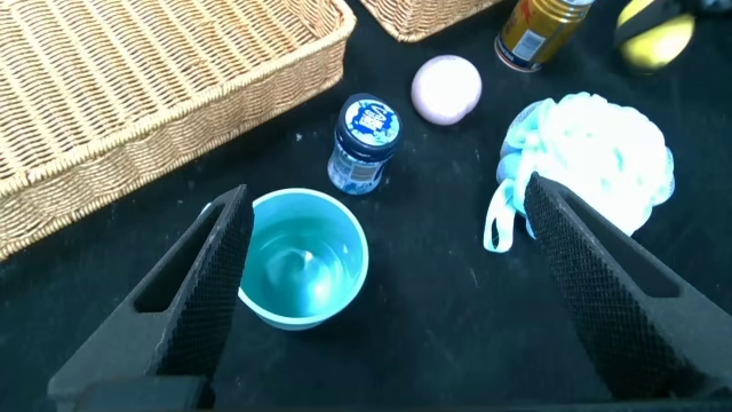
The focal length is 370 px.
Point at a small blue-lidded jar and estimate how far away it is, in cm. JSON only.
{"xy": [370, 124], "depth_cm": 26.8}
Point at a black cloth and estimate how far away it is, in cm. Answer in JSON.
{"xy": [451, 335], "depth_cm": 29.6}
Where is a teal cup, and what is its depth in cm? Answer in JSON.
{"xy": [305, 267], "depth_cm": 29.2}
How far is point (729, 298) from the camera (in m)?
0.359
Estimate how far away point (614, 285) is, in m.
0.082
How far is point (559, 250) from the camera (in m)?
0.105
